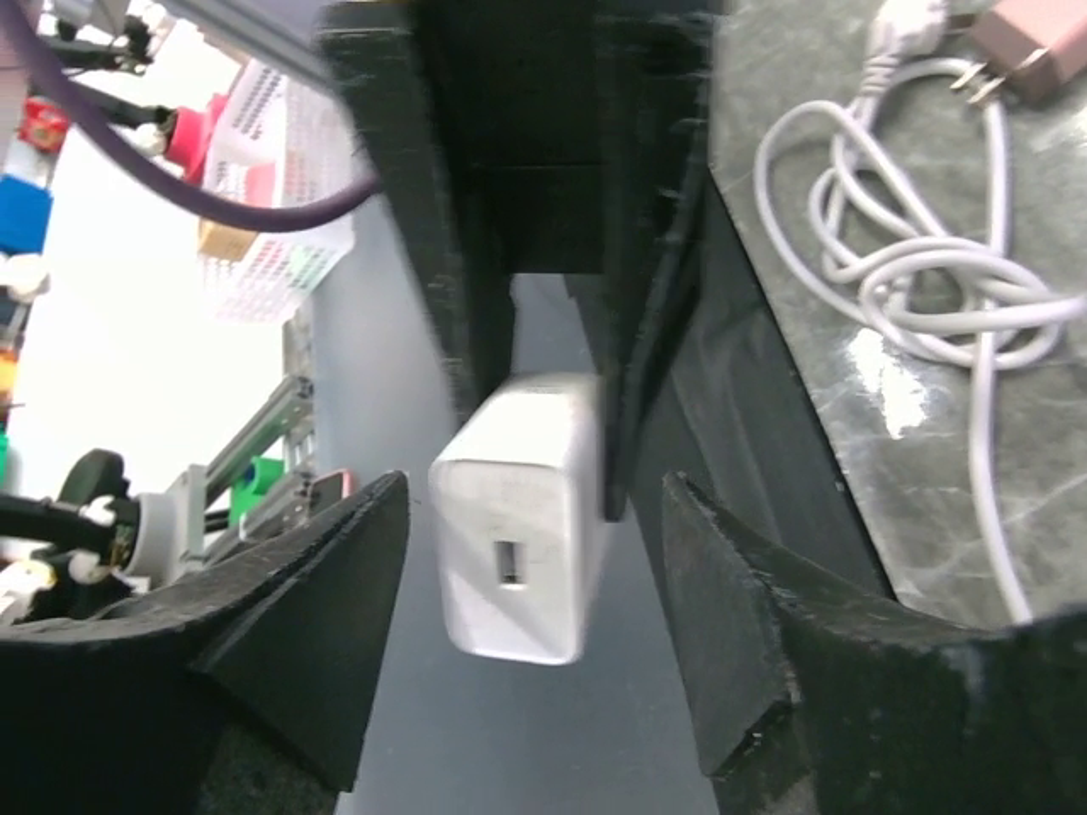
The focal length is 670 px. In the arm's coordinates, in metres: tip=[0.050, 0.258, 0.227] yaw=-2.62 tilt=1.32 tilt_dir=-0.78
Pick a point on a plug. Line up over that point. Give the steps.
Plug: at (513, 544)
Where the gripper would land: (532, 486)
Offset right in the picture ≈ -0.003 m
Offset up in the picture ≈ -0.013 m
Picture right, in the arm's axes = (cos(yaw), sin(yaw)) = (cos(-2.62), sin(-2.62)) = (-0.867, -0.498)
Picture up, in the arm's axes = (-sin(yaw), cos(yaw)) = (0.498, -0.867)
Move = offset right × picture right + offset up × picture up = -0.003 × (-0.867, -0.498) + (-0.013) × (0.498, -0.867) = (-0.004, 0.013) m
New position = tip + move = (0.050, 0.258) + (-0.004, 0.013) = (0.046, 0.271) m
Length of the move = √((-0.004)² + 0.013²) = 0.014 m
Lined up already (within 0.02 m)? 0.014 < 0.02, so yes
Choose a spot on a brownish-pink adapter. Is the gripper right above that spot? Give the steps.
Brownish-pink adapter: at (1036, 44)
Where the gripper would land: (532, 486)
Offset right in the picture ≈ 0.094 m
Offset up in the picture ≈ 0.197 m
Picture right, in the arm's axes = (cos(yaw), sin(yaw)) = (cos(-2.62), sin(-2.62)) = (-0.867, -0.498)
Picture up, in the arm's axes = (-sin(yaw), cos(yaw)) = (0.498, -0.867)
Move = offset right × picture right + offset up × picture up = 0.094 × (-0.867, -0.498) + 0.197 × (0.498, -0.867) = (0.017, -0.218) m
New position = tip + move = (0.050, 0.258) + (0.017, -0.218) = (0.067, 0.040) m
Length of the move = √(0.017² + (-0.218)²) = 0.219 m
Lined up (within 0.02 m)? 0.219 ≥ 0.02, so no
